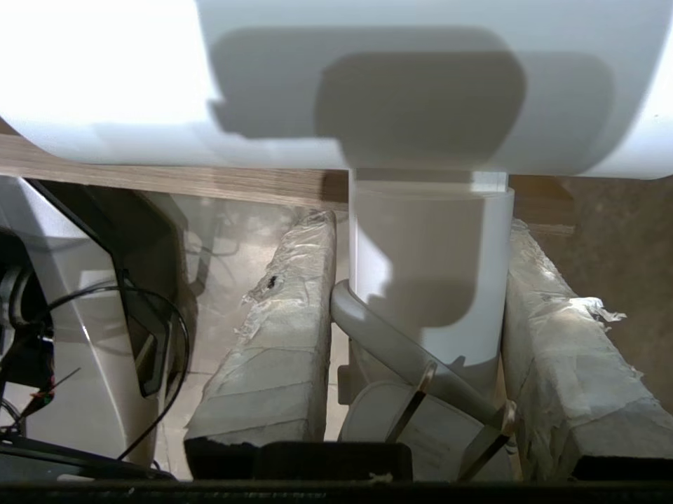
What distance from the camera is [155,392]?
73.7 cm

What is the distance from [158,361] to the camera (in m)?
0.747

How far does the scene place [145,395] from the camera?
720 millimetres

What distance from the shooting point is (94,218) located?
62.8 cm

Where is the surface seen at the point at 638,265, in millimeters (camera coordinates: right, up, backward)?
(213, -10, -302)

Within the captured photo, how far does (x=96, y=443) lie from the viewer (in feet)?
2.286

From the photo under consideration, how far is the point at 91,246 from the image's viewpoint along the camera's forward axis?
62.3cm

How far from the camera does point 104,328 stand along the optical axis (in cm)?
66.9

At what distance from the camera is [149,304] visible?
0.727m

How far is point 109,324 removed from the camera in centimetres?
67.0

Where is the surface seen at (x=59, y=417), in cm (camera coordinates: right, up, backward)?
(-40.9, -24.6, -70.0)

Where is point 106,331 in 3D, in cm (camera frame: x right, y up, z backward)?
(-32.7, -11.4, -67.1)
